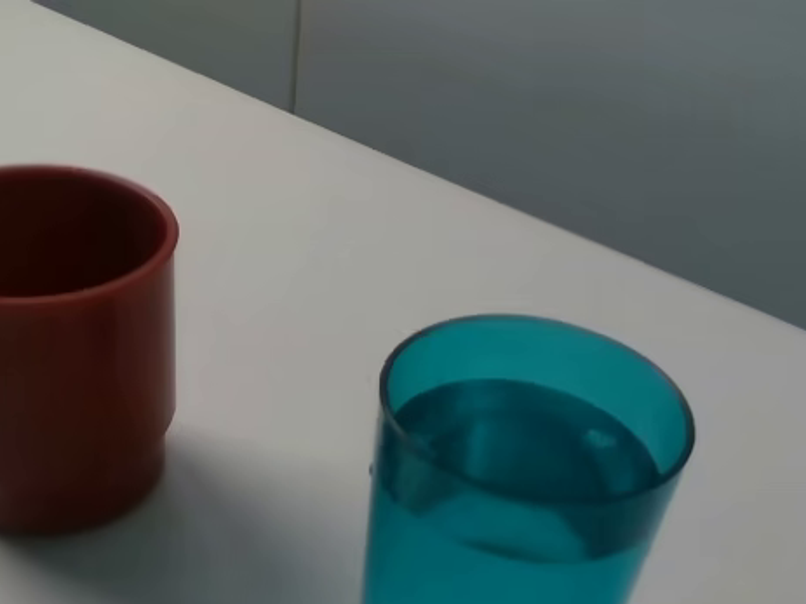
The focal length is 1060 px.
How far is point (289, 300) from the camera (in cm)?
42.0
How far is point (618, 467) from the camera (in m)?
0.25
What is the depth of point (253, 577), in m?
0.31
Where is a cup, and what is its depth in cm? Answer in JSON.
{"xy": [519, 523], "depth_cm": 21.5}
